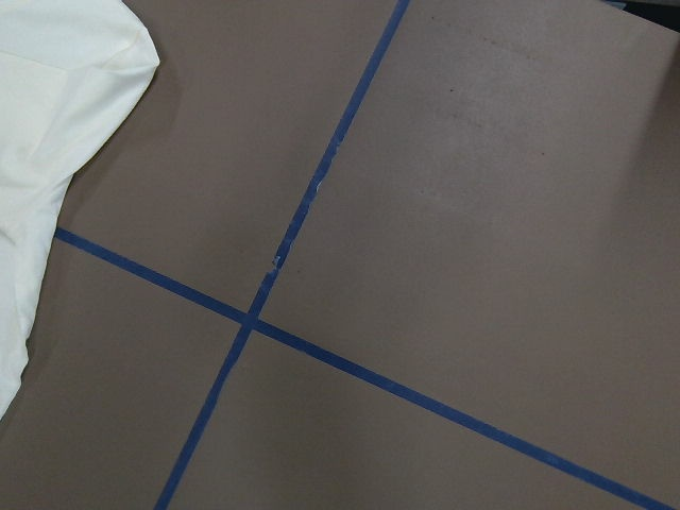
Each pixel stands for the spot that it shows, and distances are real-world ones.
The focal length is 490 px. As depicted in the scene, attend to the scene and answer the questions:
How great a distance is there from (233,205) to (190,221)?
1.58 inches

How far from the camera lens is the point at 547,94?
44.5cm

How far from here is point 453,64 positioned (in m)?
0.450

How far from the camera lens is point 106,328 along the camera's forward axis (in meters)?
0.427

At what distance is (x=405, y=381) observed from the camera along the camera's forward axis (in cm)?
41.8

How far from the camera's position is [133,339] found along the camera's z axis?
0.426m

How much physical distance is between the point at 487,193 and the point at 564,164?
75 mm

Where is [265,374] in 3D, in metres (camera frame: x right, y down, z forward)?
(-0.065, 0.104, 0.421)

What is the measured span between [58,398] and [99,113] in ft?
0.834

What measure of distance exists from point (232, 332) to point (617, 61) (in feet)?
1.394

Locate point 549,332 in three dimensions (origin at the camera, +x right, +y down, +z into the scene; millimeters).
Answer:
(179, 67, 421)

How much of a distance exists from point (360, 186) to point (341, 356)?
0.493 ft

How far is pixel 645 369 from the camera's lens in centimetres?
41.6

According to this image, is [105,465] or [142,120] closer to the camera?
[105,465]

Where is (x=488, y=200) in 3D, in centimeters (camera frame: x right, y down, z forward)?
(13.0, -4.7, 43.5)

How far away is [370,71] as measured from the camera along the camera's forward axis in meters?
0.451

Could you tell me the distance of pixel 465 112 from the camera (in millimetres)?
445

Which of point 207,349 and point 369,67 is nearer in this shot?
point 207,349

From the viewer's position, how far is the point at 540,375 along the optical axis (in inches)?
16.41

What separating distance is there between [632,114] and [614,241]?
0.118 m
